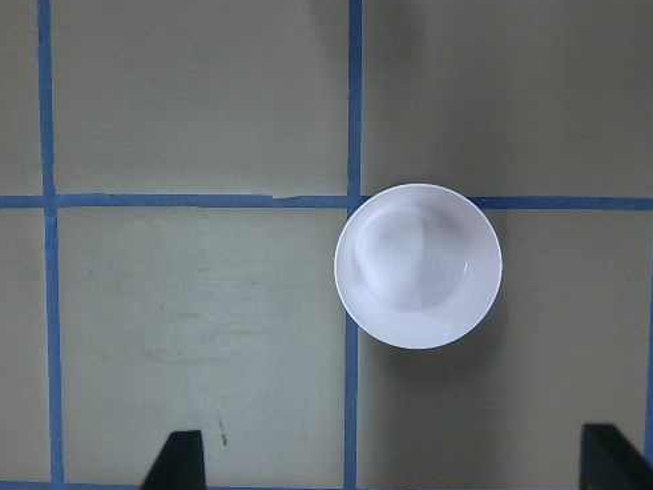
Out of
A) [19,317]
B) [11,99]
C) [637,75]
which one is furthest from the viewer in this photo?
[19,317]

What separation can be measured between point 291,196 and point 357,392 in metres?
0.166

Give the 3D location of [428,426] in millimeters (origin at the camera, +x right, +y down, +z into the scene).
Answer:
(83, 147, 509)

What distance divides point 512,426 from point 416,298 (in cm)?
13.4

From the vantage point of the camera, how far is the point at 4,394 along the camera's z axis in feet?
1.722

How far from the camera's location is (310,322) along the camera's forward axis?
49.8cm

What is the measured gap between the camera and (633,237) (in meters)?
0.474

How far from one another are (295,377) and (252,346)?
4.3 cm

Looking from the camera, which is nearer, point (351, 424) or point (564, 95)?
point (564, 95)

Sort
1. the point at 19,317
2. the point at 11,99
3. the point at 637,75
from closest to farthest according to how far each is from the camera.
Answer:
the point at 637,75 < the point at 11,99 < the point at 19,317

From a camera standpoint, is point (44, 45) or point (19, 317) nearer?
point (44, 45)

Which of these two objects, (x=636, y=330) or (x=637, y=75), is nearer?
(x=637, y=75)

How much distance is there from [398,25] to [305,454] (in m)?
0.347

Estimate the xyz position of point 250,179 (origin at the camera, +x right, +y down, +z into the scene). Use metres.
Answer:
(-0.059, -0.051, 0.482)

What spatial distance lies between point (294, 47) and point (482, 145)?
0.525ft

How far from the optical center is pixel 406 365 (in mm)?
501

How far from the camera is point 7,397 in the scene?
1.722ft

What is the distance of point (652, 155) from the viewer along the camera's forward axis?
462 millimetres

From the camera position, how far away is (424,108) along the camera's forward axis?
18.32 inches

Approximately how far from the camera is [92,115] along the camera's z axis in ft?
1.573

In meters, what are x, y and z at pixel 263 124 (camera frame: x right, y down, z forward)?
(-0.048, -0.092, 0.474)

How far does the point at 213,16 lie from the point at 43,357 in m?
0.304

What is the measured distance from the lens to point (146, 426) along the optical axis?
1.711 feet
